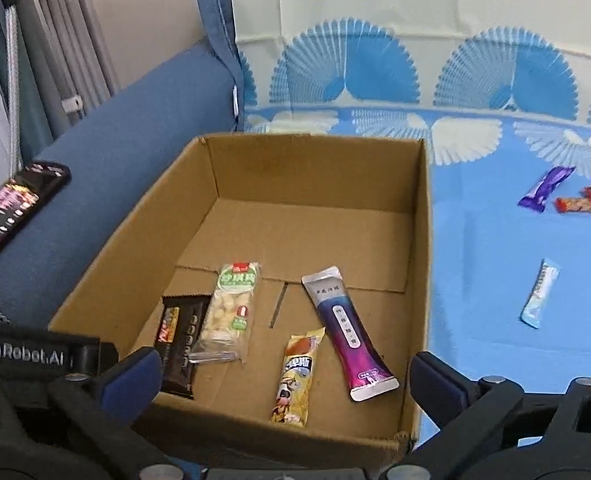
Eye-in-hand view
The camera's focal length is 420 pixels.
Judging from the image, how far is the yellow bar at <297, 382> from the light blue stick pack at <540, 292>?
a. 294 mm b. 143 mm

a.

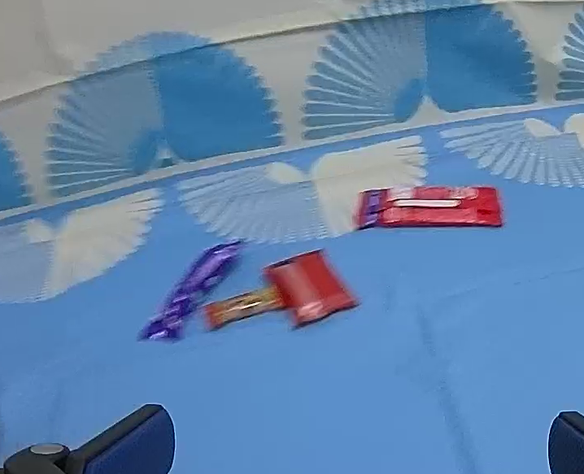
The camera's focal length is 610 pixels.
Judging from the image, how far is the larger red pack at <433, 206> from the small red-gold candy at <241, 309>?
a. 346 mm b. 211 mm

b.

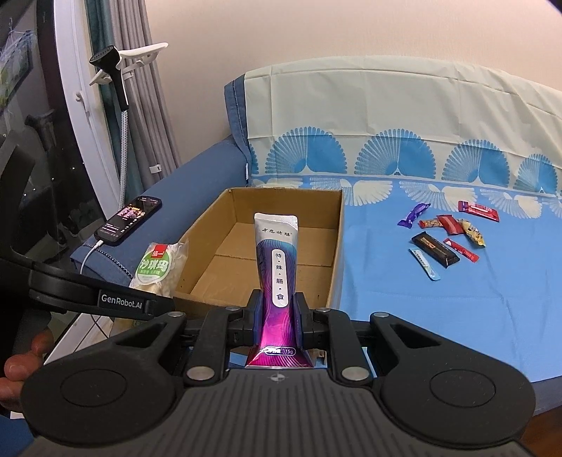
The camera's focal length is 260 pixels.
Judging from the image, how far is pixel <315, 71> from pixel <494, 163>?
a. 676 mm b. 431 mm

a.

